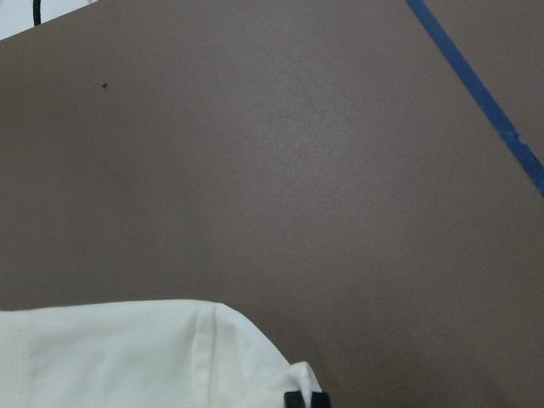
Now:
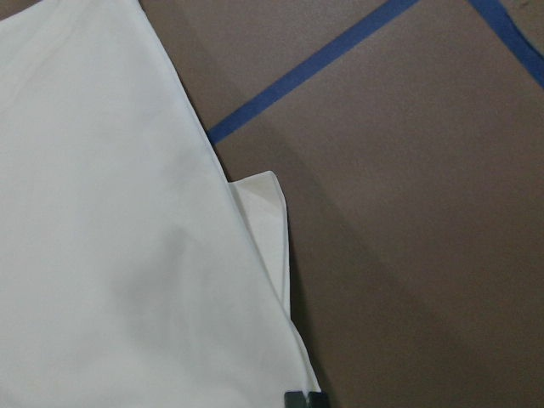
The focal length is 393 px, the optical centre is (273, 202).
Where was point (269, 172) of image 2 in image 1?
out of view
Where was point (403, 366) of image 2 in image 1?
out of view
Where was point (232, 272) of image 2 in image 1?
out of view
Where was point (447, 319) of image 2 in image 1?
out of view
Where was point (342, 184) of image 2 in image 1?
out of view
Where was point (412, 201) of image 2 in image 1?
out of view
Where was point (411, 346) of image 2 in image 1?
out of view
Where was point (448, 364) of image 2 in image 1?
out of view
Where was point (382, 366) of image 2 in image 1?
out of view
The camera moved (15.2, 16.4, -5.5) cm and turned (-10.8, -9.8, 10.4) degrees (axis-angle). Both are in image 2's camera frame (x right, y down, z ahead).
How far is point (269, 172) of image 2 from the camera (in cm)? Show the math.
In image 1: out of view, so can't triangulate
Depth: about 21.1 cm
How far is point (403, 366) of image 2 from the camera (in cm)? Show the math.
In image 1: out of view, so can't triangulate
Depth: about 18.0 cm
